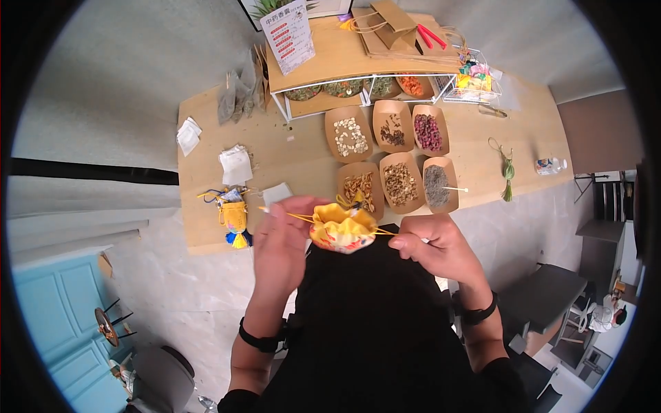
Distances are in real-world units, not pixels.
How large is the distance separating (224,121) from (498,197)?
39.83 inches

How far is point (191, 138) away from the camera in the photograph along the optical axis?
593 mm

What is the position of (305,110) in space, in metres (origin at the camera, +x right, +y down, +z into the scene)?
(-0.068, -0.299, 0.574)

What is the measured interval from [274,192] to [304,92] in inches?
12.13

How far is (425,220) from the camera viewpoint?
8.41 inches

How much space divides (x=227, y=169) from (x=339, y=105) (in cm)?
38.9

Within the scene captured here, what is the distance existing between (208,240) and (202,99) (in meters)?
0.516

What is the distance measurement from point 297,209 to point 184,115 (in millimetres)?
727

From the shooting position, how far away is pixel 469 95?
1.825ft

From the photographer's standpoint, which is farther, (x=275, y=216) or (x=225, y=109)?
(x=225, y=109)

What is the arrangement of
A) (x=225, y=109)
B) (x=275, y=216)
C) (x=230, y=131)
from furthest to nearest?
(x=230, y=131), (x=225, y=109), (x=275, y=216)

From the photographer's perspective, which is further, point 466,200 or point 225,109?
point 466,200

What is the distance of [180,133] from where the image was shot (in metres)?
0.593

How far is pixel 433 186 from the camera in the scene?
0.582m

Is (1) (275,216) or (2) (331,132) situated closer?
(1) (275,216)

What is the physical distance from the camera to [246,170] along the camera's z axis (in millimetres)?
581

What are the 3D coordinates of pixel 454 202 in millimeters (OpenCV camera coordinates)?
(391, -29, 572)

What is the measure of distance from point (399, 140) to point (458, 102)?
0.320 meters

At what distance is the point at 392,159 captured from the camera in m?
0.591

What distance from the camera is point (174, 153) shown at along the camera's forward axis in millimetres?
597

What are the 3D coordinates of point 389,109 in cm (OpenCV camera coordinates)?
(19.1, -31.9, 58.6)

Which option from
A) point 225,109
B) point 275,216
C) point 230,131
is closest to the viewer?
point 275,216

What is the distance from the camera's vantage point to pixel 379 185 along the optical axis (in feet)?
1.905
